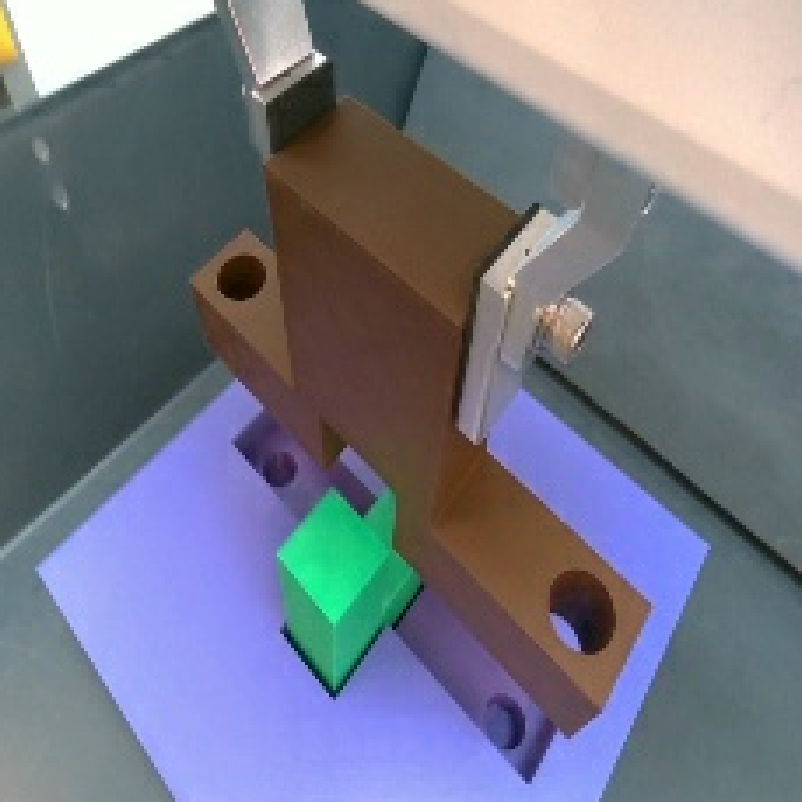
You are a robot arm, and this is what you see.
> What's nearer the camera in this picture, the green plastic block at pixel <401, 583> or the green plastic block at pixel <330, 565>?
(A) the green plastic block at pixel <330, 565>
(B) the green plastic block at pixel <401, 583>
A
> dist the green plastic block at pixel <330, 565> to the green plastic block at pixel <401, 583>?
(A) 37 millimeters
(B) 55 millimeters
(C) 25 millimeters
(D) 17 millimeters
B
